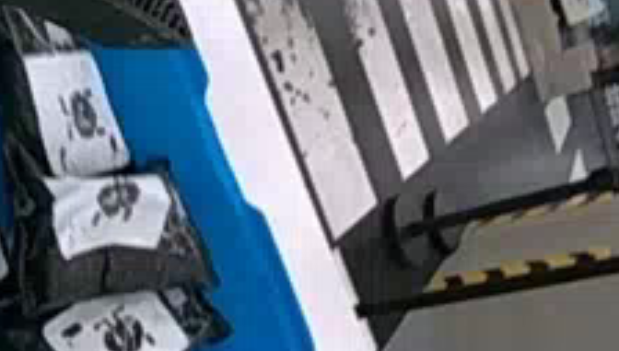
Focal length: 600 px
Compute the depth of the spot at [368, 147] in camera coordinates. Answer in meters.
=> 2.466
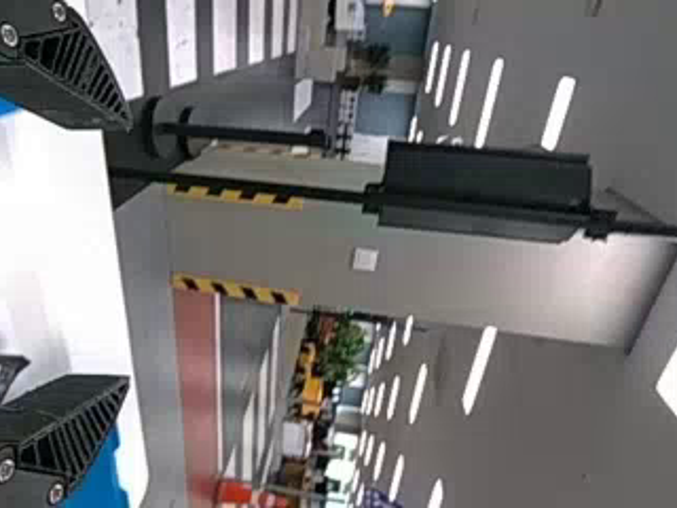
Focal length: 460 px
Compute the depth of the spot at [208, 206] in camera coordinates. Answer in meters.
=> 2.531
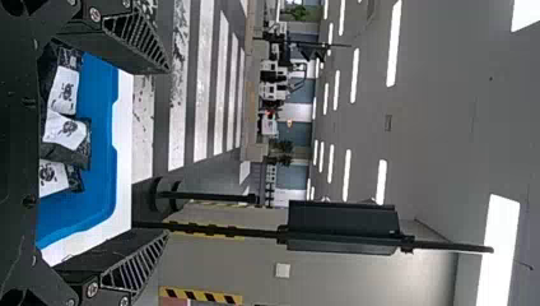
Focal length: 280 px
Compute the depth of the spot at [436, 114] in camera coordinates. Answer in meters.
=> 2.955
